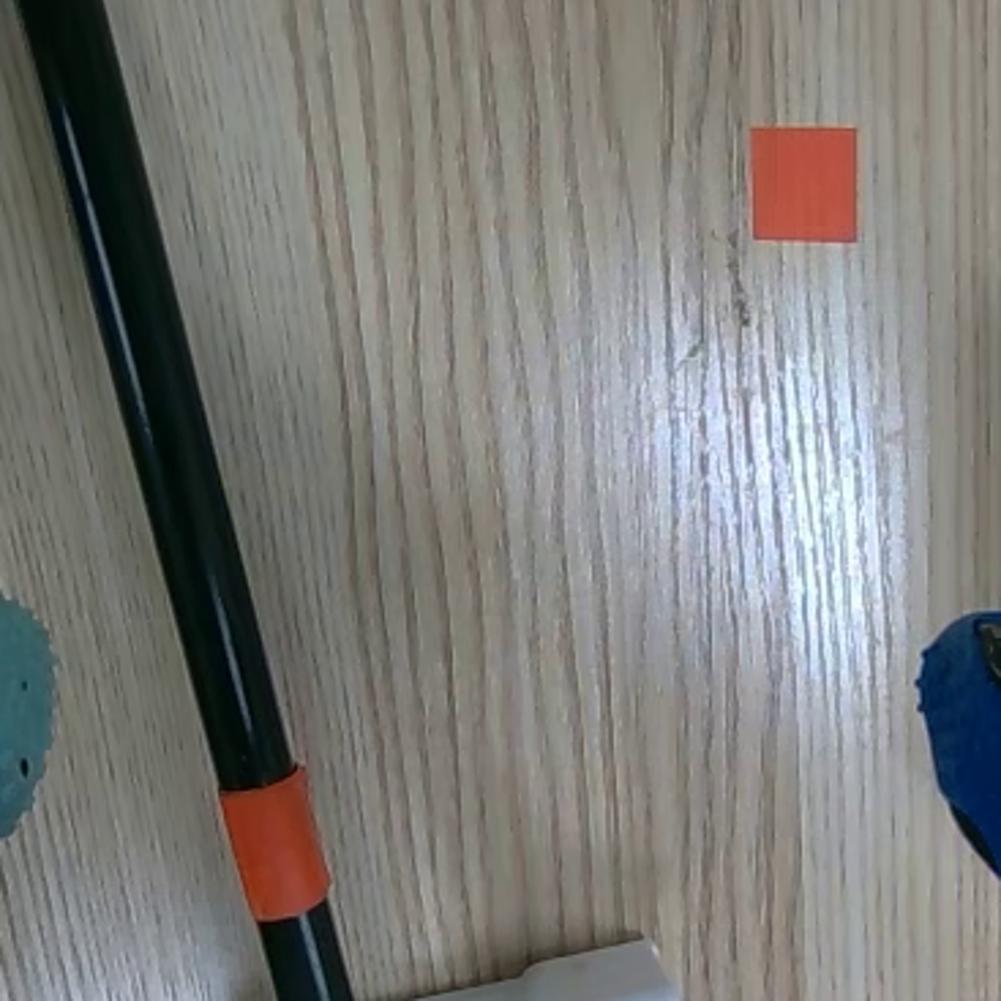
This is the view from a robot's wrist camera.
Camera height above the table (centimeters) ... 18
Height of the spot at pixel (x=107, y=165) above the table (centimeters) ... 2
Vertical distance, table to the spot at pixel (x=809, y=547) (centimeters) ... 0
